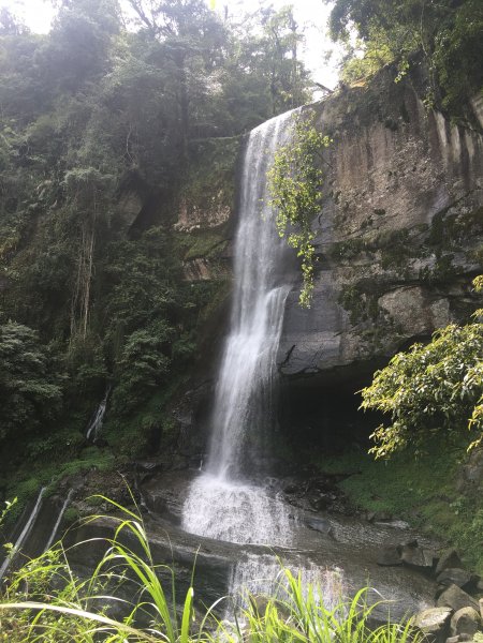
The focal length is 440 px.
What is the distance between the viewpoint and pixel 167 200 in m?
16.1

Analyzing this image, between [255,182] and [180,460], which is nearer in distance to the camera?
[180,460]

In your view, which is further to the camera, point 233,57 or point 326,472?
point 233,57

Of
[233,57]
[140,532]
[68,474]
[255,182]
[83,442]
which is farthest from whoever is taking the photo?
[233,57]

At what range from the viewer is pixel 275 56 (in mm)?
20641

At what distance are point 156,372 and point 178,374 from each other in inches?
35.2

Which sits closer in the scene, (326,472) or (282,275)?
(326,472)

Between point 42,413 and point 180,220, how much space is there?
25.7 ft

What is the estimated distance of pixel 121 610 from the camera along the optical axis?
19.4ft

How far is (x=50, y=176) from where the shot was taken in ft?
53.3

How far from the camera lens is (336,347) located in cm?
1030

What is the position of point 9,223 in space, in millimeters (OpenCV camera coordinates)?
(-8238, -3482, 15633)

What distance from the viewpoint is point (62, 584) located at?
658 centimetres

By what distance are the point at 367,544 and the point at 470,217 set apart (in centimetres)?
692

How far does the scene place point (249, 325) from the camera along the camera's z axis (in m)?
12.4

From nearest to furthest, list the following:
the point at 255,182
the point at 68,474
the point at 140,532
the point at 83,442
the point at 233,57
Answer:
1. the point at 140,532
2. the point at 68,474
3. the point at 83,442
4. the point at 255,182
5. the point at 233,57

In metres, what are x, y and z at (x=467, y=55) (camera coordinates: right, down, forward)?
(4.44, -5.24, 8.66)

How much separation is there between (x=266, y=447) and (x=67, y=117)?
14293 mm

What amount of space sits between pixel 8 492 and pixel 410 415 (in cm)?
865

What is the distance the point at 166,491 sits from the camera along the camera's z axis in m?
9.16

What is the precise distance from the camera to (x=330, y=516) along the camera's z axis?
8.53m

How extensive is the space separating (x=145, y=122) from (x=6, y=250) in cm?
668

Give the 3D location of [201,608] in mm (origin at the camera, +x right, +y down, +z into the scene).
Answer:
(-548, 3909, 6004)
